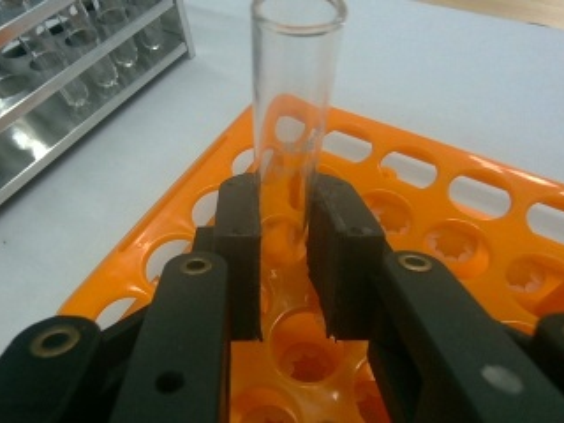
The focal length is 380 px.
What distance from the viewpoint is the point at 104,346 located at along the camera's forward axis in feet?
0.200

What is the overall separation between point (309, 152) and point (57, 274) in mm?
141

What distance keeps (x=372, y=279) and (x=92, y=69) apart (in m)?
0.192

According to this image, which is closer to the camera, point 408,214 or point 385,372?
point 385,372

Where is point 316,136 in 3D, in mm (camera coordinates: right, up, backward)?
(7, 15, -78)

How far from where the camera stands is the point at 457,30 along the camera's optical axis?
258mm

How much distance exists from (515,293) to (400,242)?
31 mm

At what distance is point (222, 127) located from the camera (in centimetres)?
21.5

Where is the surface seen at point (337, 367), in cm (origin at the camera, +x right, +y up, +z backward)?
(1.3, -3.6, -9.0)

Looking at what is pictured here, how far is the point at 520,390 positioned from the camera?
0.048 m

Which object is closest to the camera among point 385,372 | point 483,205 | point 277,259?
point 385,372

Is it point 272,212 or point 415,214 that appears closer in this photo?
point 272,212

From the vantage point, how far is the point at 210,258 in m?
0.074

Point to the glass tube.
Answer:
(293,97)

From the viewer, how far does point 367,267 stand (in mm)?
77

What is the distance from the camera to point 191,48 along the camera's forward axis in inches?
9.79

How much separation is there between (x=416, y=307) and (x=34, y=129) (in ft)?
0.652

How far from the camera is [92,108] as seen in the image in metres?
0.207
